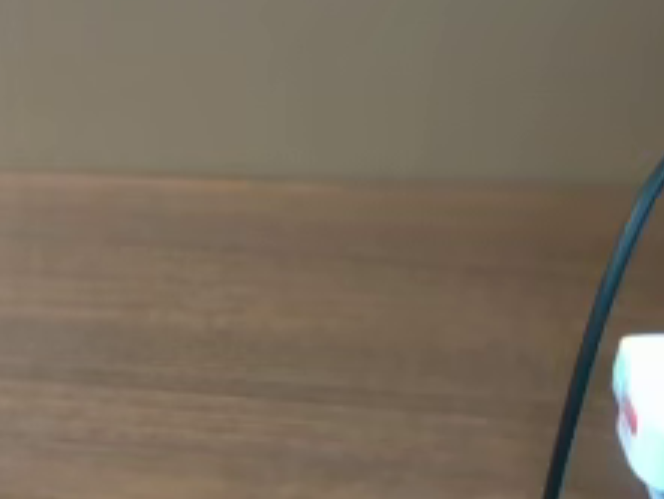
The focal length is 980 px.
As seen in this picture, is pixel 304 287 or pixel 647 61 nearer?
pixel 304 287

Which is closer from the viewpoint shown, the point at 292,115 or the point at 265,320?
the point at 265,320

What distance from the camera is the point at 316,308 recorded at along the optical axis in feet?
1.64

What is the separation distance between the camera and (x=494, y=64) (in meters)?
0.61

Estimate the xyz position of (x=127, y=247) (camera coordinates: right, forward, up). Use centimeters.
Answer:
(-11.7, 55.0, 0.1)

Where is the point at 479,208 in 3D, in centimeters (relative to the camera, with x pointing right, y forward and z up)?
(8.8, 60.9, 2.5)

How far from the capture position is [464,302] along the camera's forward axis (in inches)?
20.04

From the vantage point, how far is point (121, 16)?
0.59 m

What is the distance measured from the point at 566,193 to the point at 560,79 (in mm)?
72

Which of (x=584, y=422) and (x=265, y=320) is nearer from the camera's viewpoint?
(x=584, y=422)

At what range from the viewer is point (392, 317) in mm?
494

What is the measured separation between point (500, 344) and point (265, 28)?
0.25 metres

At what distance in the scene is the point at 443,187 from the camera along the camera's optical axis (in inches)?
24.99

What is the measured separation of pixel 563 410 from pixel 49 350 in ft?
0.77

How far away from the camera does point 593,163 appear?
25.06 inches

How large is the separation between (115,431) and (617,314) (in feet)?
0.84

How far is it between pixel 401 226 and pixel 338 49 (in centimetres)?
11.7

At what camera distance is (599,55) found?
603 mm

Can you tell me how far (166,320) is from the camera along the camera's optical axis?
0.48m

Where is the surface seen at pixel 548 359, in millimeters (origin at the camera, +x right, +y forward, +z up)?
(99, 467, -50)

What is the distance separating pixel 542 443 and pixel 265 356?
0.424 feet

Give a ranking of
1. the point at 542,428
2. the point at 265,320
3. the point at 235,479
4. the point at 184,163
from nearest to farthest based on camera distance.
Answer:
1. the point at 235,479
2. the point at 542,428
3. the point at 265,320
4. the point at 184,163

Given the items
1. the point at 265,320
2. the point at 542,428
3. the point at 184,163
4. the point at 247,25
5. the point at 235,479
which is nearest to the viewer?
the point at 235,479
